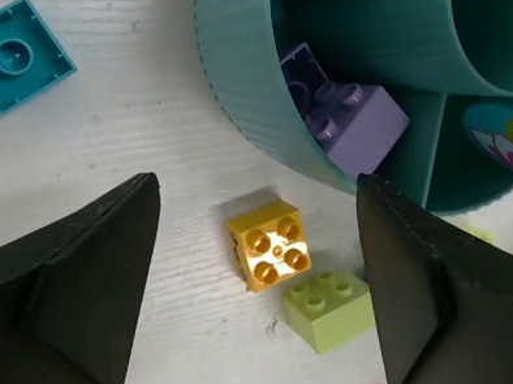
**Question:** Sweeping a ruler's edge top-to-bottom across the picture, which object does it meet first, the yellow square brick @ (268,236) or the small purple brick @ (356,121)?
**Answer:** the small purple brick

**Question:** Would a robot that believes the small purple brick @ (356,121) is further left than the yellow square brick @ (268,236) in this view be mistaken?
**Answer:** yes

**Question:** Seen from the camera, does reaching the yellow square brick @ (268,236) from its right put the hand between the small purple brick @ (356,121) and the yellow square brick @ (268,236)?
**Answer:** yes

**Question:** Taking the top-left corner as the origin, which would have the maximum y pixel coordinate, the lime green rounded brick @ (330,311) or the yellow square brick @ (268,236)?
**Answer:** the lime green rounded brick

